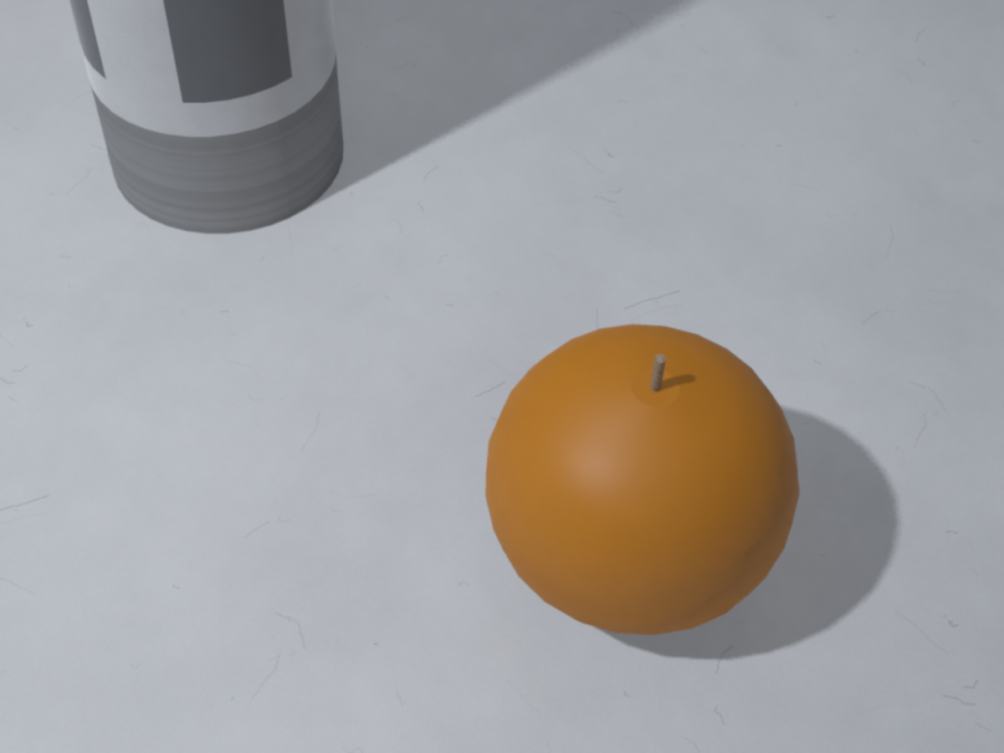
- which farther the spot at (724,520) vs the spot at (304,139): The spot at (304,139)
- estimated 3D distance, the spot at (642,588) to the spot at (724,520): 2.4 centimetres
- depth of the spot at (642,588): 32.0 centimetres
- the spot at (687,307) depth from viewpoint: 43.5 centimetres
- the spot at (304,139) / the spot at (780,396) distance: 16.3 centimetres
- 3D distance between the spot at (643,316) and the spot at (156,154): 15.4 centimetres
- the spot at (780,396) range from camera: 41.3 centimetres
